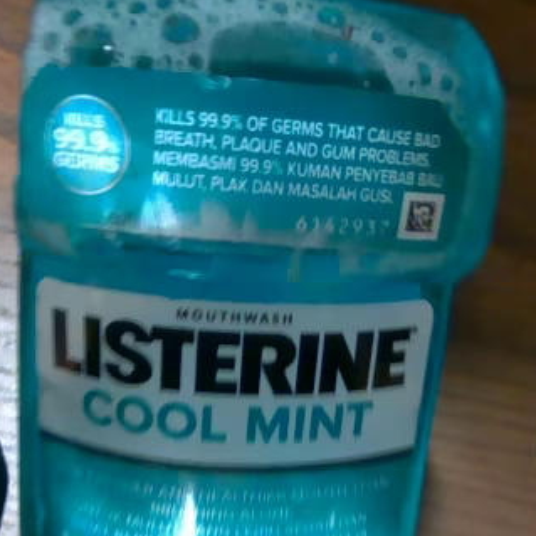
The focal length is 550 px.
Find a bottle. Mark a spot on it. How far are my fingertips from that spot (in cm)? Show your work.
Where the fingertips would meet: pixel (252, 459), depth: about 9.5 cm
Bottle: pixel (264, 111), depth: about 6.5 cm
Ahead = object depth - fingertip depth = 6.5 - 9.5 = -3.0 cm
Right of the fingertips: about 0.2 cm
Down from the fingertips: about -5.2 cm
Distance = sqrt(ahead^2 + right^2 + down^2) = sqrt((-3.0)^2 + 0.2^2 + (-5.2)^2) = 6.0 cm
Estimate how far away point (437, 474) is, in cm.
11.8
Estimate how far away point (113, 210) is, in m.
0.067
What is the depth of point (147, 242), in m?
0.067
